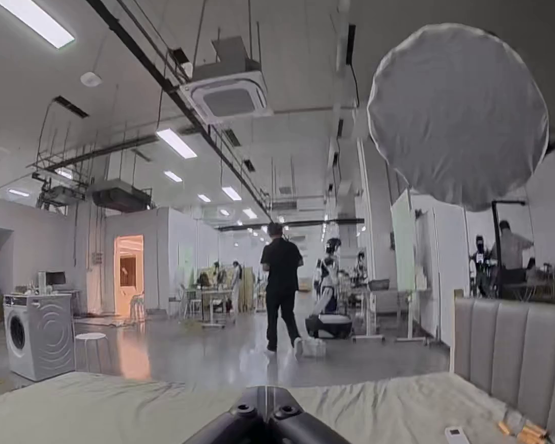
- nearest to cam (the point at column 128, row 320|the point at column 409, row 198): the point at column 409, row 198
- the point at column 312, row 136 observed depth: 8.09 meters
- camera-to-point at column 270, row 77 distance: 5.86 meters
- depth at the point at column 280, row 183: 8.68 meters
